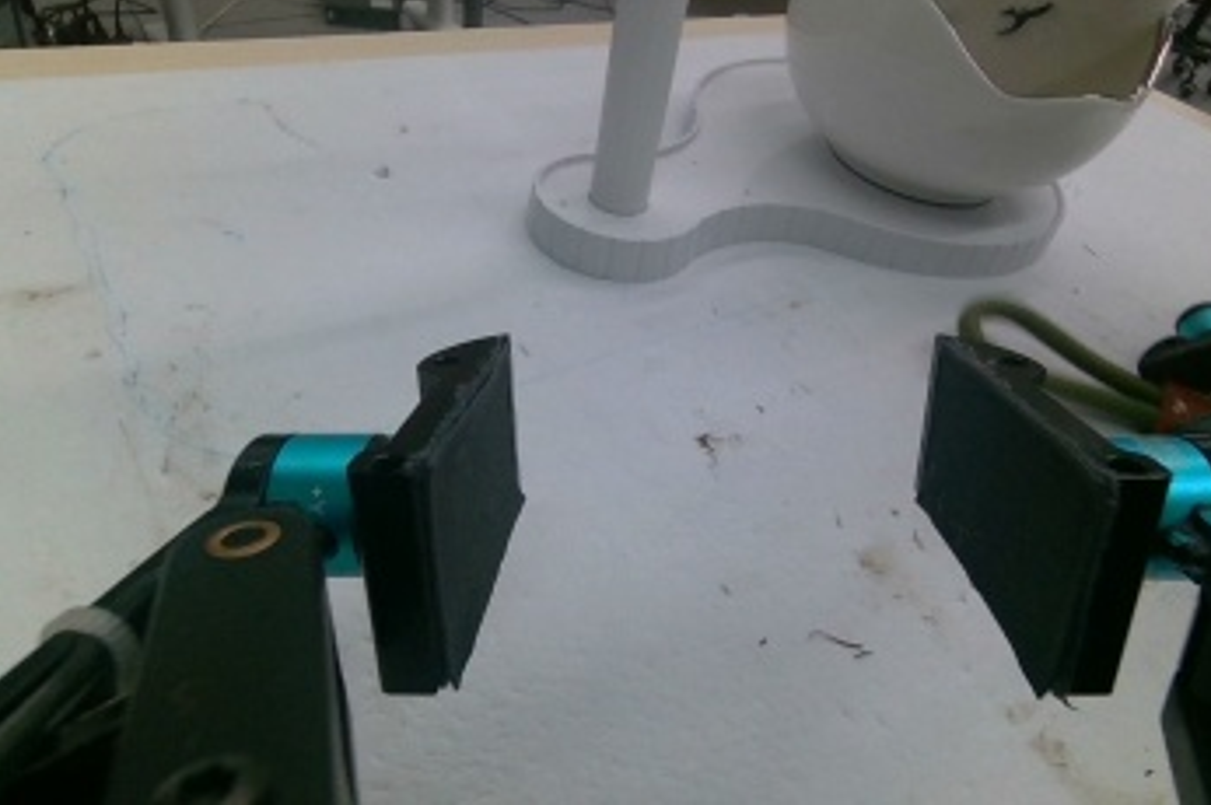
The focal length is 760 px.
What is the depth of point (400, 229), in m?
0.247
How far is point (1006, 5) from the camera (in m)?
0.269
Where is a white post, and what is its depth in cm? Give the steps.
Pixel: (621, 187)
Opposite edges: (608, 82), (669, 93)
Apparent size = √((669 - 608)² + (93 - 82)²) = 62 px
Physical size ≈ 1.9 cm
Distance = focal length · physical size / apparent size = 760 · 1.9 / 62 = 23.3 cm
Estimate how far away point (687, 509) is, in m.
0.186
